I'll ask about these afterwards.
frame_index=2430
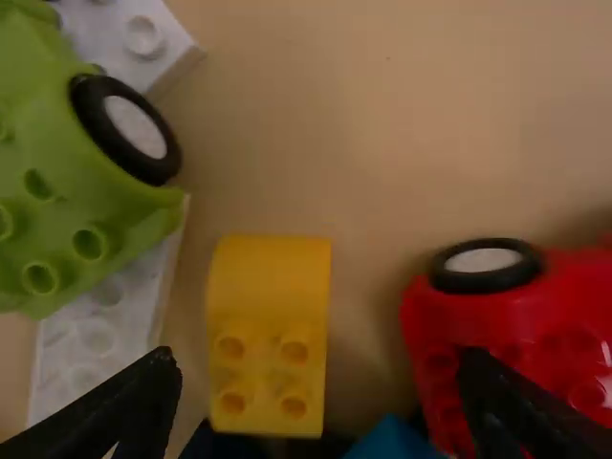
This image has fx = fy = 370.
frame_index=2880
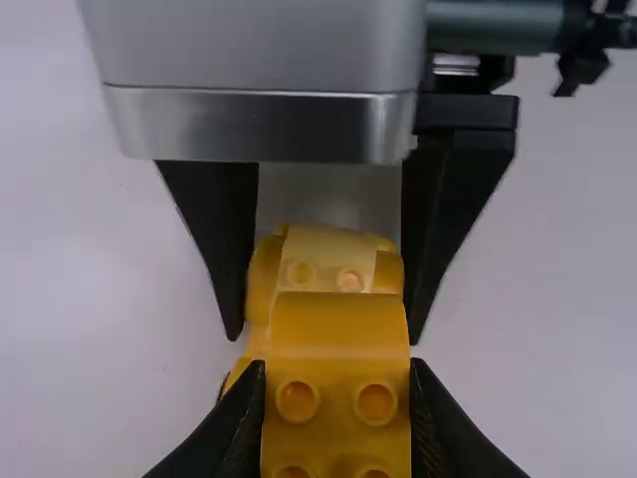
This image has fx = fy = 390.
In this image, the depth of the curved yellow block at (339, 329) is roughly 90 mm.
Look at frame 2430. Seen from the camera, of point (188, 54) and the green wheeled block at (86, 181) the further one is point (188, 54).
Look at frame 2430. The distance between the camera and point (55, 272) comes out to 86 mm.
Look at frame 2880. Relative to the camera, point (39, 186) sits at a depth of 182 mm.
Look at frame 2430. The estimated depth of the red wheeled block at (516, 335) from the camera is 86 mm.
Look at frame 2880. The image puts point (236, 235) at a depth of 129 mm.
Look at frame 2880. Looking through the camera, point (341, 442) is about 80 mm away.
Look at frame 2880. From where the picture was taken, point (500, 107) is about 100 mm away.
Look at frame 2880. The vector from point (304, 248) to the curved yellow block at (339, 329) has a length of 46 mm.
